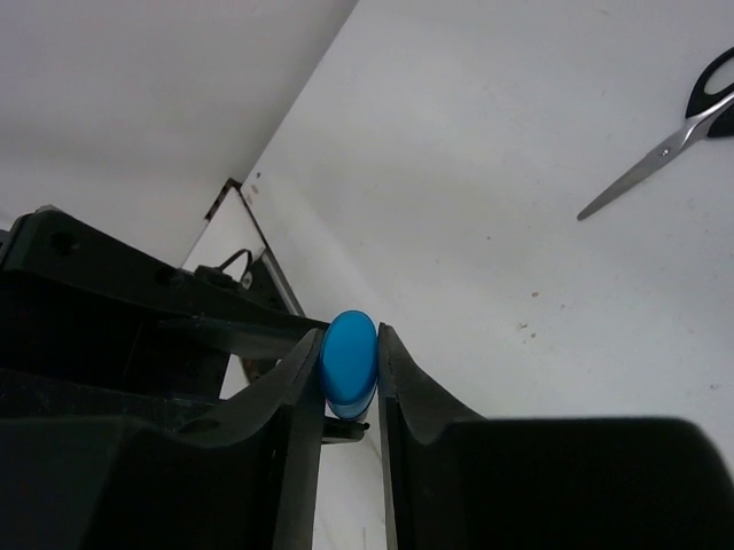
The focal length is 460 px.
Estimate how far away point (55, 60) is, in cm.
59.4
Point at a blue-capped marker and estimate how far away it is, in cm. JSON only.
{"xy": [348, 358], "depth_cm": 12.1}
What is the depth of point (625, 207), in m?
0.33
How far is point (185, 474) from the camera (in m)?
0.04
